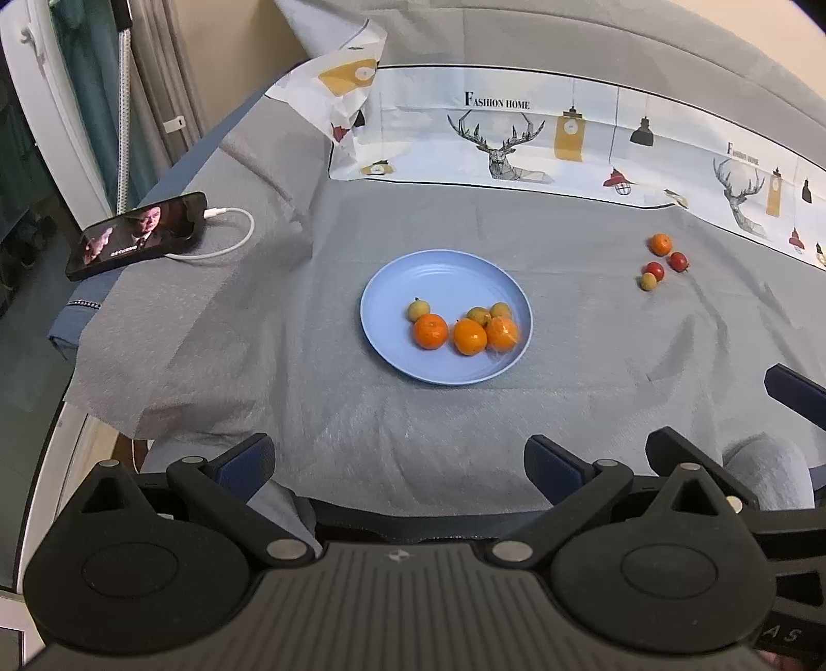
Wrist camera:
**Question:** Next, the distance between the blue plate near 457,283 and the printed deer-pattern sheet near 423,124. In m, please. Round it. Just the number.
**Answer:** 0.40

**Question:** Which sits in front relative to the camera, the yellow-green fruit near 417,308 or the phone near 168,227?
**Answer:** phone

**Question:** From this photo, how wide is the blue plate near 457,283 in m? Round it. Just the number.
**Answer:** 0.20

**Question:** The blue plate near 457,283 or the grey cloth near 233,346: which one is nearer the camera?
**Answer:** grey cloth

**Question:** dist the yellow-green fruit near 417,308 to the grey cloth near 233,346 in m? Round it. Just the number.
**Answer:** 0.20

